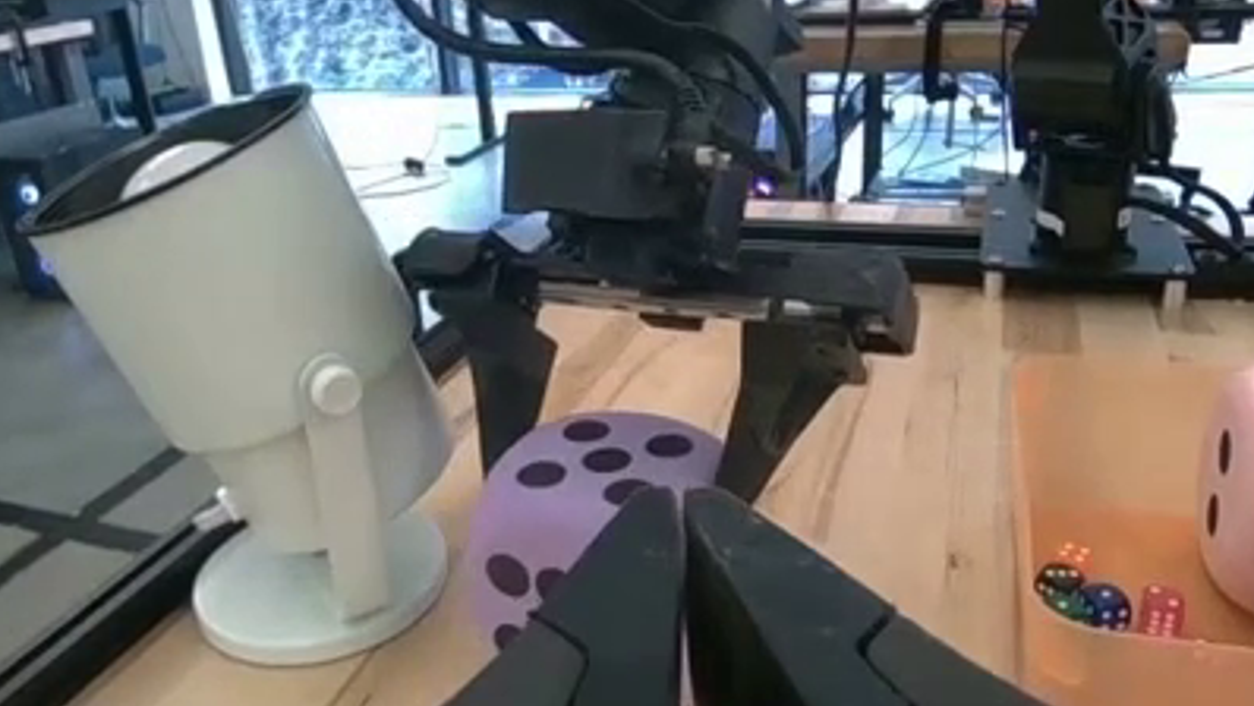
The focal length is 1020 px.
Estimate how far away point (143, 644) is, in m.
0.403
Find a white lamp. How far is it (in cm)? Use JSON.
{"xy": [206, 241], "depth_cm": 32.2}
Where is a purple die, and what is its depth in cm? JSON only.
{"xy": [565, 477], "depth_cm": 32.9}
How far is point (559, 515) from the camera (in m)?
0.315
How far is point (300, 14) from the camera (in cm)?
515.6
